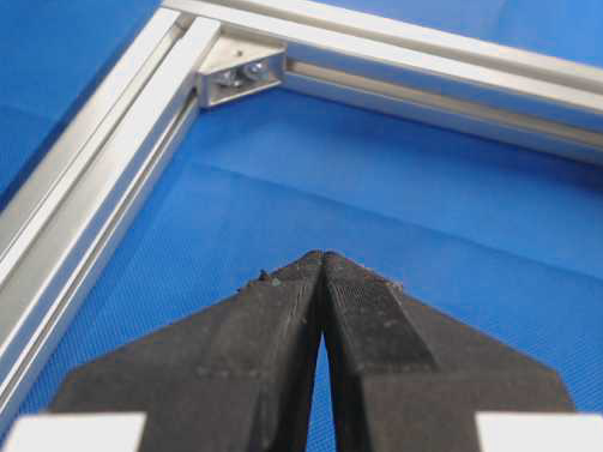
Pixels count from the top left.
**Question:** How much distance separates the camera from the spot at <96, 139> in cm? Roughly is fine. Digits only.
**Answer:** 27

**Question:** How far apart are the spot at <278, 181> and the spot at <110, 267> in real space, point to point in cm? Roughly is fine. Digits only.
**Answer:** 7

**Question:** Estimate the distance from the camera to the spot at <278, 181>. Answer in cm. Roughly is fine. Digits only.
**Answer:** 29

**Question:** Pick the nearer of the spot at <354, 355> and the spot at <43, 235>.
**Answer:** spot at <354, 355>

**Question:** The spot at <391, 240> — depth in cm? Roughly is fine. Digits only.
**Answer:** 28

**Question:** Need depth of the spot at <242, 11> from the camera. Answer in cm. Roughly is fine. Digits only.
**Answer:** 32

